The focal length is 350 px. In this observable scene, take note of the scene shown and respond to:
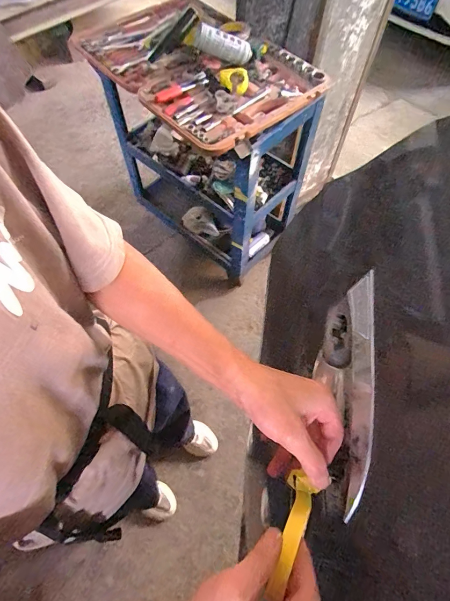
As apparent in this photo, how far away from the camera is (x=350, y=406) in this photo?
0.34m

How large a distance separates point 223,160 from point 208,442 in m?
1.07

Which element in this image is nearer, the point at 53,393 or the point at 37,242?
the point at 37,242

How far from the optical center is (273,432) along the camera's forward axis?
1.016 feet

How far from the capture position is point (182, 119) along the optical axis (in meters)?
0.97

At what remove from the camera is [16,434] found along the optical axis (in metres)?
0.29

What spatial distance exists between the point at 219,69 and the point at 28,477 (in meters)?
1.15

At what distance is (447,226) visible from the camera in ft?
1.51

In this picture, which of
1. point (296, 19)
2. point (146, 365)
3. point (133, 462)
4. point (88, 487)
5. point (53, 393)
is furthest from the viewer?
point (296, 19)

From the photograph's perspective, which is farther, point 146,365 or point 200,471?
point 200,471

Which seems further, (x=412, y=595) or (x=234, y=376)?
(x=412, y=595)

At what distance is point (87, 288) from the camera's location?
1.182 feet

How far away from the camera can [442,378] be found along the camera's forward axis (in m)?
0.57

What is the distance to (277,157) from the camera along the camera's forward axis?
1.37 meters

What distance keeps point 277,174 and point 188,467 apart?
3.844ft

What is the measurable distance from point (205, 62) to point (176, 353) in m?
1.07

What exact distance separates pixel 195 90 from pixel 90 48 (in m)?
0.40

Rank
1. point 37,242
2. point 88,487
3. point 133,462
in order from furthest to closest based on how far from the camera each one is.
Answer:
point 133,462 → point 88,487 → point 37,242

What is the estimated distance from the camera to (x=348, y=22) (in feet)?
3.88

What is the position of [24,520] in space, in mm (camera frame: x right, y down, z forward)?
(-202, 221, 354)

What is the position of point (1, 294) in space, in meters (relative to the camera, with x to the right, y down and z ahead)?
(-0.154, -0.004, 0.244)

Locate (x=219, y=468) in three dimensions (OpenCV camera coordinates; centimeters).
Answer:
(-2.2, 64.3, 135.1)

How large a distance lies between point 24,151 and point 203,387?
50.70 inches
